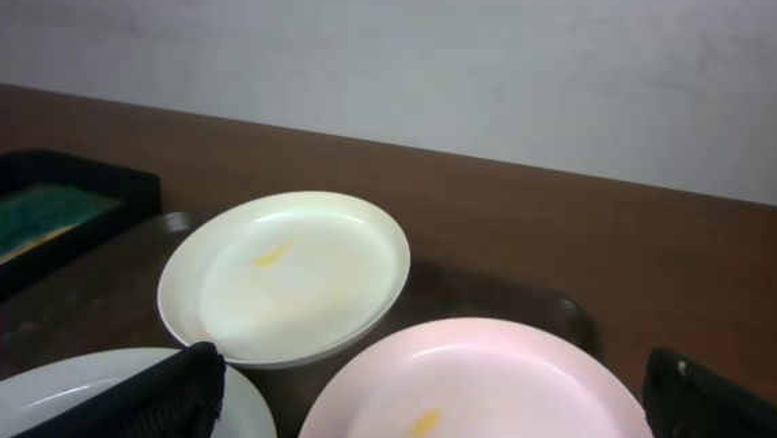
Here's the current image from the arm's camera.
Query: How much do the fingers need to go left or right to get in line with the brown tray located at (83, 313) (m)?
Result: 0.261 m to the left
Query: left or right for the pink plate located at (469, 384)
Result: right
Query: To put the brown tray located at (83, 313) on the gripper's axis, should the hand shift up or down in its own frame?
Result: down
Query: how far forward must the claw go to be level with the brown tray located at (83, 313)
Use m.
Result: approximately 0.190 m
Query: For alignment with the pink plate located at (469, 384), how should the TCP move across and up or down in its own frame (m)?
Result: 0.024 m to the right and 0.154 m down
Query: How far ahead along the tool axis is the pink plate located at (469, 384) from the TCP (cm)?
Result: approximately 14.1 cm
